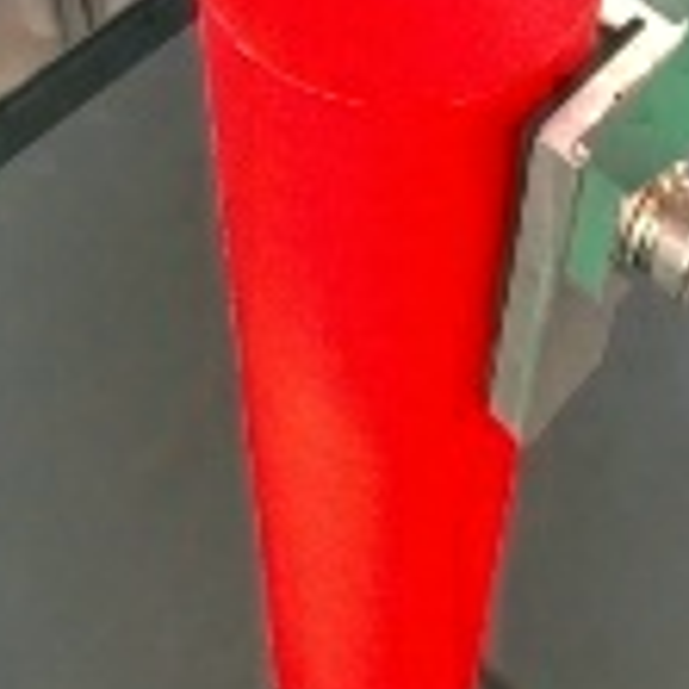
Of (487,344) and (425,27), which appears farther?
(487,344)

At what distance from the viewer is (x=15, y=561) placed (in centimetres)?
37.6

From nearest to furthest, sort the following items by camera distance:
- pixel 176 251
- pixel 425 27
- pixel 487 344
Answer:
pixel 425 27 → pixel 487 344 → pixel 176 251

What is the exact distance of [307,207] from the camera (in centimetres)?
12.0

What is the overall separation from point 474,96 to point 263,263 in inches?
1.49

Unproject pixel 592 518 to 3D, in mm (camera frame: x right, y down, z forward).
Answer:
(106, 56, 415)

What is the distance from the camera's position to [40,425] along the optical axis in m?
0.384

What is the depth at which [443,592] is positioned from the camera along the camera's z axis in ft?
0.577

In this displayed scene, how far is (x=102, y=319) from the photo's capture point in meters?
0.399

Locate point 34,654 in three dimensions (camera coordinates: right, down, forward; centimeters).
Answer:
(-12.3, 9.2, 37.8)

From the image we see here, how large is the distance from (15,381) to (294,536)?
9.49 inches

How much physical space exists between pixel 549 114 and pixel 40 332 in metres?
0.307

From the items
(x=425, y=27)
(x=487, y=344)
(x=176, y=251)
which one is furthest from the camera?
(x=176, y=251)

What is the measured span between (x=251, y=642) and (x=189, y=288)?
0.395 ft

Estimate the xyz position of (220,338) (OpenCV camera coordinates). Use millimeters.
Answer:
(-54, -2, 426)

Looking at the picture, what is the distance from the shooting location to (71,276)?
0.393m

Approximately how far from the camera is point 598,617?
0.411 meters

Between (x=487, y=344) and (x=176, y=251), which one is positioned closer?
(x=487, y=344)

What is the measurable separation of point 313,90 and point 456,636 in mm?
108

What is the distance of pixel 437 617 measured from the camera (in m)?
0.181

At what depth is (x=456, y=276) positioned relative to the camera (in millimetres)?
126

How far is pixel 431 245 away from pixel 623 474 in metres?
0.314

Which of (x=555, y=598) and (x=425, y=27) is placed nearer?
(x=425, y=27)
